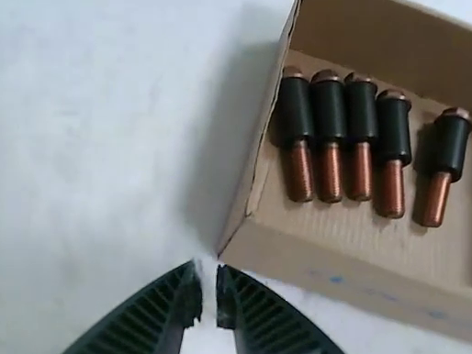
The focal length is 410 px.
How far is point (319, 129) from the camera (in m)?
0.227
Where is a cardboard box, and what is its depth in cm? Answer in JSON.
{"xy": [362, 270], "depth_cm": 17.2}
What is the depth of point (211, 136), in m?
0.227
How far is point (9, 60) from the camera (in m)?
0.220
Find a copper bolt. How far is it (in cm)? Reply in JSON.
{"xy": [438, 193], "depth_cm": 23.5}
